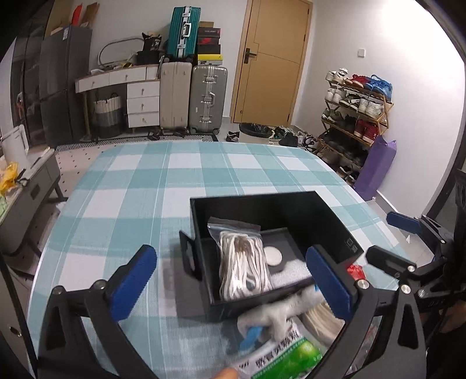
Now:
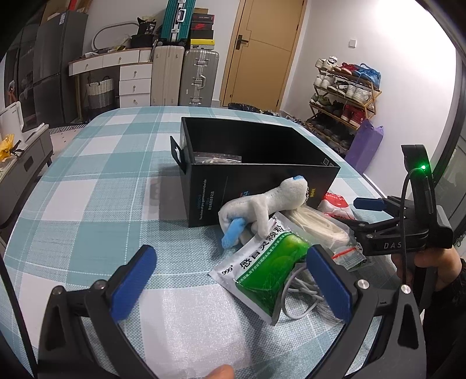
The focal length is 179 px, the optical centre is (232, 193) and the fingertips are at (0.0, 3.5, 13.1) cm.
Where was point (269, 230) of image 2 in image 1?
[284, 335]
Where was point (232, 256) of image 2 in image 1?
[249, 355]
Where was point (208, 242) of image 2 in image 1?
[227, 338]
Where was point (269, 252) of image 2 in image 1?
[282, 357]
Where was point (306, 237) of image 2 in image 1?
[319, 346]
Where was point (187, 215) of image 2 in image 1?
[205, 315]
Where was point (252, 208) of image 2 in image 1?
[271, 321]
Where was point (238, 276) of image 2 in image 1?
[253, 373]
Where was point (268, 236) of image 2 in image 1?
[283, 341]
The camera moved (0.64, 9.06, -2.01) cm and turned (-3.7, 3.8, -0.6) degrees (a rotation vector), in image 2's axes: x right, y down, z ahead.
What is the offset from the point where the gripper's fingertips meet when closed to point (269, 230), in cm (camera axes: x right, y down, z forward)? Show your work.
Same point in image 1: (284, 335)
Lens distortion: too large to triangulate
Depth by eye ≈ 15.0 cm
Right of the camera = (x - centre x) * depth / focal length = (269 - 232) * 15.0 / 179 = 3.1 cm
Down from the camera = (y - centre y) * depth / focal length = (230 - 193) * 15.0 / 179 = 3.1 cm
Offset = (right, down, depth) - fingertips = (3.1, 3.1, 15.0) - (0.0, 3.5, 13.1) = (3.1, -0.4, 1.9) cm
Between the fingers? no
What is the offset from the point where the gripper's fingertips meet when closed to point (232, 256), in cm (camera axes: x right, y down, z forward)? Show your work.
Same point in image 1: (249, 355)
Lens distortion: too large to triangulate
Depth by eye ≈ 14.6 cm
Right of the camera ≈ 0.1 cm
Down from the camera ≈ 5.4 cm
Offset = (right, down, depth) - fingertips = (0.1, 5.4, 14.6) - (0.0, 3.5, 13.1) = (0.1, 1.9, 1.5) cm
Between the fingers? no
